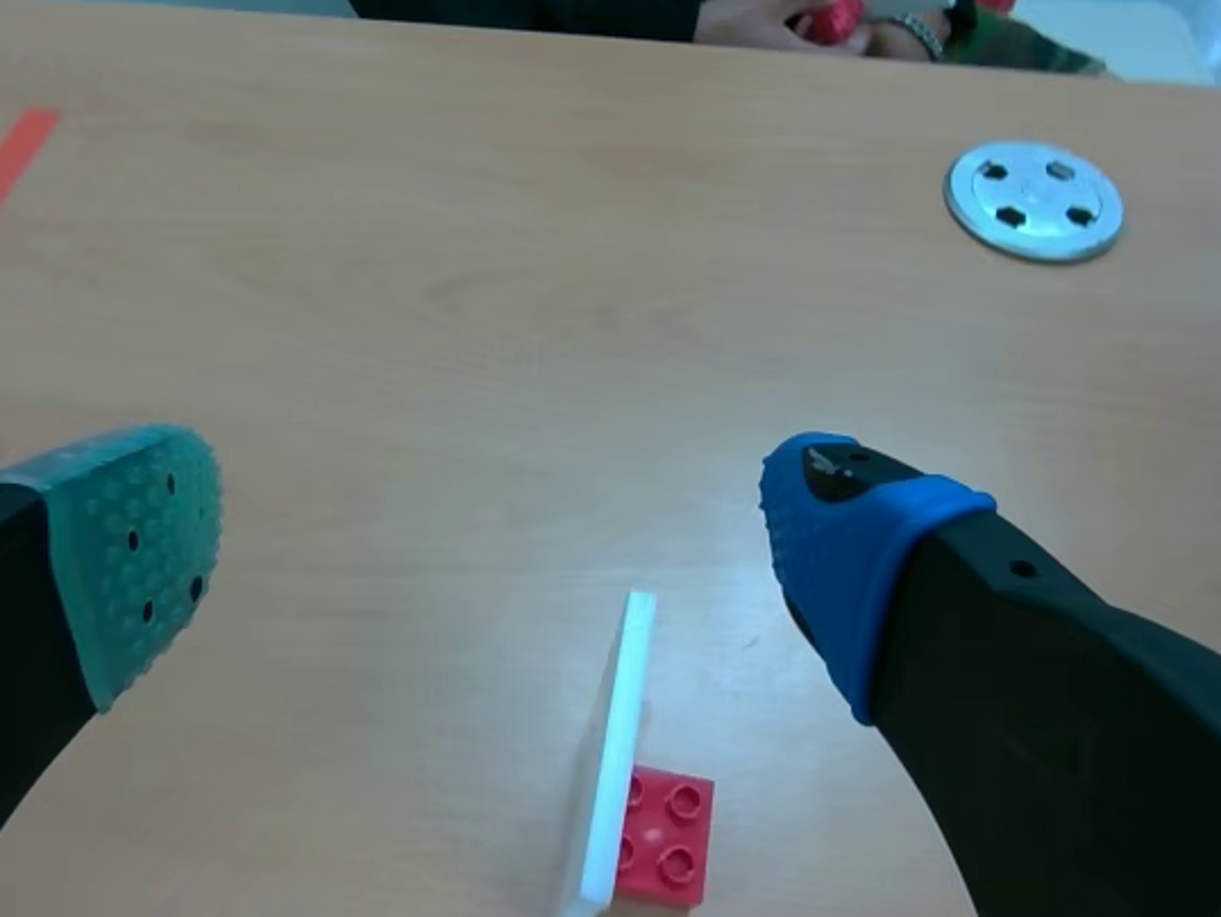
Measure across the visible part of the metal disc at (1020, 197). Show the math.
Actual span: about 7.6 cm
Endpoints: (945, 178), (1118, 222)
Span in pixels = sqrt((1118 - 945)^2 + (222 - 178)^2) = 179 px
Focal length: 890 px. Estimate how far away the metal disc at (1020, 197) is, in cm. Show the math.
Depth = focal length * actual span / span in pixels = 890 * 7.6 / 179 = 37.8 cm
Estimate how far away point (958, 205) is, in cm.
39.0
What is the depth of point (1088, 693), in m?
0.074
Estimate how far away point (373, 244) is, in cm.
38.4
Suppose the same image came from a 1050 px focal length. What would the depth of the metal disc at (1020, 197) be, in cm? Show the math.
Depth = focal length * actual span / span in pixels = 1050 * 7.6 / 179 = 44.6 cm
